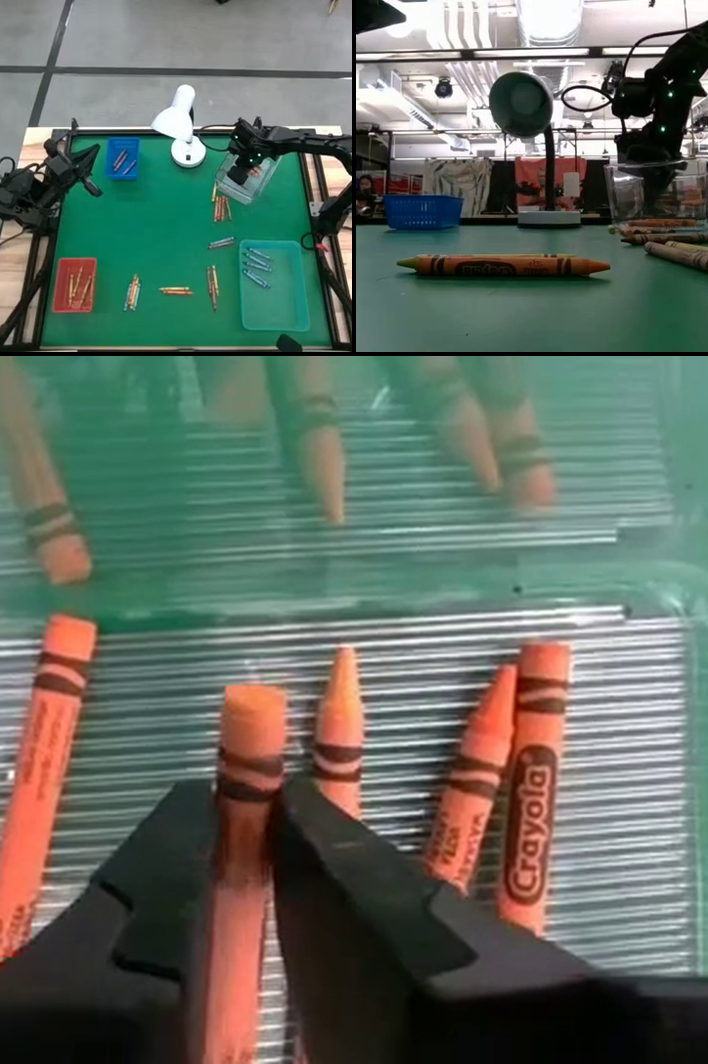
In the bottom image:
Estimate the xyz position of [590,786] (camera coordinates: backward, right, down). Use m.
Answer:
(-0.165, 0.044, 0.014)

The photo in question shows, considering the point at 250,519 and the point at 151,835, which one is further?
the point at 250,519

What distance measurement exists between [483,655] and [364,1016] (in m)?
0.10

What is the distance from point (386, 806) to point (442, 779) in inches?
0.47

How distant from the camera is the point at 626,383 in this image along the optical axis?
16.3 centimetres

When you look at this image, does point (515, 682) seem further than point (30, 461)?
Yes

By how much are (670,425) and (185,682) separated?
10.6cm

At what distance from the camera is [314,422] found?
0.482ft

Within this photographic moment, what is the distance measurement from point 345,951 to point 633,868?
4.20 inches

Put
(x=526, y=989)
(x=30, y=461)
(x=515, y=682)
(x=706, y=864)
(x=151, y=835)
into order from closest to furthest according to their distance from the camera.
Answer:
1. (x=526, y=989)
2. (x=151, y=835)
3. (x=30, y=461)
4. (x=515, y=682)
5. (x=706, y=864)

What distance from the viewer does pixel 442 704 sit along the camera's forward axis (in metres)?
0.16

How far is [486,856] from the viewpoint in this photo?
0.15 meters

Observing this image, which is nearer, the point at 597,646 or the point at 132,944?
the point at 132,944

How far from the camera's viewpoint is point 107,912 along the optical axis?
66 millimetres

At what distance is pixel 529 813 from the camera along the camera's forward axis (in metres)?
0.15

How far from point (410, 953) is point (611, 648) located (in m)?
0.11

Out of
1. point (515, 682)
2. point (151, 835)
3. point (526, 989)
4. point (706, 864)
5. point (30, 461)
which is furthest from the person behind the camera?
point (706, 864)

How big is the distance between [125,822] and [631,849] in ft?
0.32

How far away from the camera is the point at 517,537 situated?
0.16 metres

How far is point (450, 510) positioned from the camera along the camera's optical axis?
0.15 m

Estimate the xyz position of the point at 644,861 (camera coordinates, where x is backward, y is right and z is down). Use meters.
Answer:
(-0.170, 0.055, 0.029)

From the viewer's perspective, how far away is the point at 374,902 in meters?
0.07

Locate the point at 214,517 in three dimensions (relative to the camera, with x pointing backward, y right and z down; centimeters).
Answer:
(-14.3, -2.6, -3.6)
